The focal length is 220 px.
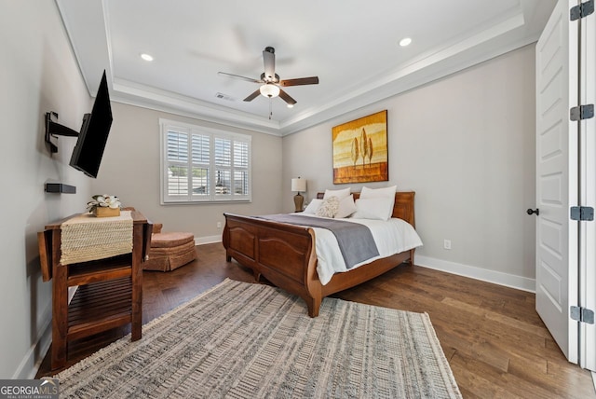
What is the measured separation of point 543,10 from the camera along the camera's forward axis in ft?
6.61

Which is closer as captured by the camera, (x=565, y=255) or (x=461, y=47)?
(x=565, y=255)

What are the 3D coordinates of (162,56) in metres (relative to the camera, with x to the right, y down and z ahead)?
(-1.81, -1.91, 3.00)

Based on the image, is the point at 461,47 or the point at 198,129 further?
the point at 198,129

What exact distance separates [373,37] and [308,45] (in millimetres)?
770

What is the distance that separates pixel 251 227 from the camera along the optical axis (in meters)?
2.76

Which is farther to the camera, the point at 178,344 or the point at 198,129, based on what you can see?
the point at 198,129

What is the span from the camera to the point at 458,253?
9.50ft

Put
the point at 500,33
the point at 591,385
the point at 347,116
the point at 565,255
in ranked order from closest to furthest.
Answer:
the point at 591,385, the point at 565,255, the point at 500,33, the point at 347,116

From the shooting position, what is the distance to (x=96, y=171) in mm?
2021

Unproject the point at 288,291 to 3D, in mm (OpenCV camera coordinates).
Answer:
(-96, 899, 2199)

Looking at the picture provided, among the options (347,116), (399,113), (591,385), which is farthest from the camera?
(347,116)

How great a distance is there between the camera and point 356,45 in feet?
9.11

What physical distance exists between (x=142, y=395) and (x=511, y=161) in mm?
3713

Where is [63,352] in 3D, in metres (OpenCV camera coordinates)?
(-1.37, 0.89, 1.31)

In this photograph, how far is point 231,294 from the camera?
91.1 inches

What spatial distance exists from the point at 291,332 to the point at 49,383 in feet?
4.25

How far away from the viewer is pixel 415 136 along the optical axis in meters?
3.29

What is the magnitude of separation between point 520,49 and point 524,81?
14.3 inches

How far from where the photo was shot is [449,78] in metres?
2.96

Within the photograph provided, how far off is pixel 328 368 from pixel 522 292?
2398 mm

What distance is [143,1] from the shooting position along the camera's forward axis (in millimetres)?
2137

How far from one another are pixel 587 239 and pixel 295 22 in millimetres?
2929
